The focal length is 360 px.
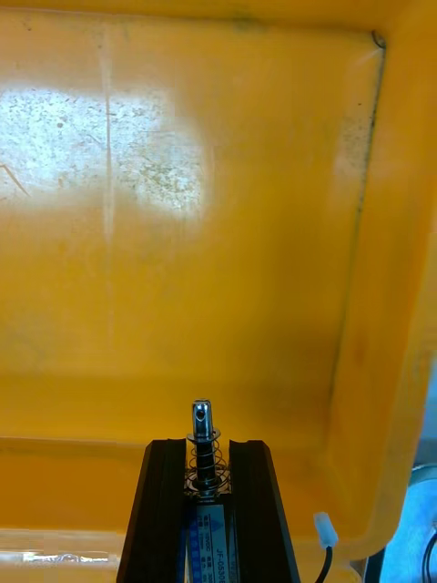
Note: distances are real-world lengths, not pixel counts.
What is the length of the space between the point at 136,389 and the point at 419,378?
0.172 m

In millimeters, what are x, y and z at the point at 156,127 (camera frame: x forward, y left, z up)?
(205, 31, 89)

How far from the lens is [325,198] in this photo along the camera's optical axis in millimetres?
216

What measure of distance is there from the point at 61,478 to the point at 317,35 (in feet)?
1.009

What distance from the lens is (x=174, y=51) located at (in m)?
0.195

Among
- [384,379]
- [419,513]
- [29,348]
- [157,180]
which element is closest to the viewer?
[384,379]

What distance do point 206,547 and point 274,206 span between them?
0.176 m

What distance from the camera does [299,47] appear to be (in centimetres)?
19.6

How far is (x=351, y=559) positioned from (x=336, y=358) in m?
0.114

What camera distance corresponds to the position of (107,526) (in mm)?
199

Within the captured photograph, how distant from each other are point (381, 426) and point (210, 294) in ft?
0.396

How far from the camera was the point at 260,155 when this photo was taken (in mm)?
209

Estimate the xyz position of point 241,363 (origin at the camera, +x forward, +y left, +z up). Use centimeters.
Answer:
(24.2, -2.2, -5.4)

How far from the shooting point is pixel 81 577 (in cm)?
20.5

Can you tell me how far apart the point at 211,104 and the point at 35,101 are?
0.099 m

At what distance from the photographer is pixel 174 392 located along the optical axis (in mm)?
248

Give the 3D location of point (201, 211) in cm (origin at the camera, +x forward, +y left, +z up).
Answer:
(21.7, 0.5, 4.3)

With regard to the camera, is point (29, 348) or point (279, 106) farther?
point (29, 348)

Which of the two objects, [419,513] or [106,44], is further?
[419,513]

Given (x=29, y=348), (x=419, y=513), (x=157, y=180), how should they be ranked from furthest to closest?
(x=419, y=513)
(x=29, y=348)
(x=157, y=180)

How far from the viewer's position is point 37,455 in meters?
0.247

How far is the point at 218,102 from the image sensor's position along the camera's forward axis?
0.202 meters

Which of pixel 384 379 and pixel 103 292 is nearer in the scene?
pixel 384 379
